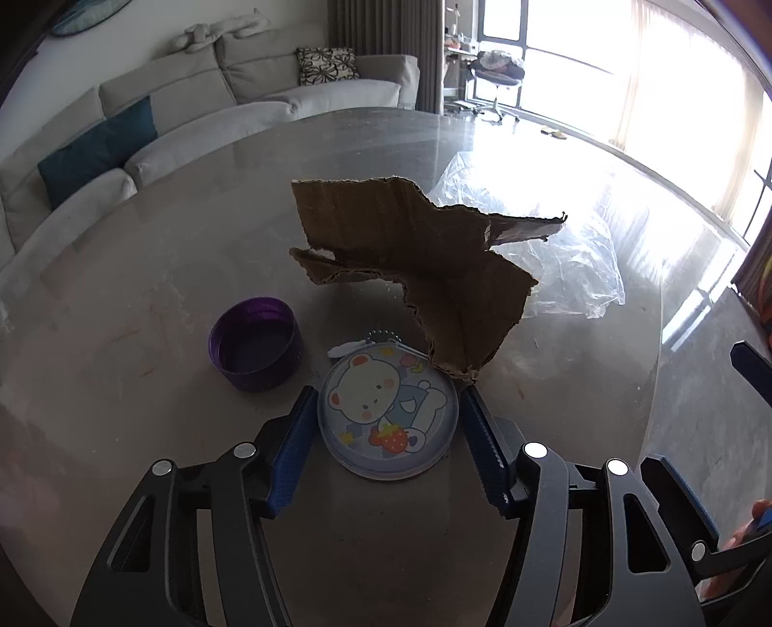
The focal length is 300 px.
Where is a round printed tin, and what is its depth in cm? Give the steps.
Position in the image: (387, 410)
Opposite edges: (324, 382), (449, 443)
Size in pixels = √((449 − 324)² + (443 − 382)²) = 139 px
Real size ≈ 5.3 cm
Distance = focal length × real size ÷ size in pixels = 300 × 5.3 ÷ 139 = 11.4 cm
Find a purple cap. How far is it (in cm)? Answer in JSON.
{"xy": [255, 345], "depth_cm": 13.6}
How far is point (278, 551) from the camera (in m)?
0.08
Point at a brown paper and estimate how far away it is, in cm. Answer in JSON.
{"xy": [381, 229], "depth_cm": 11.3}
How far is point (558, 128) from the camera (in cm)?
241.1
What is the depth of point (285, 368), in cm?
12.3
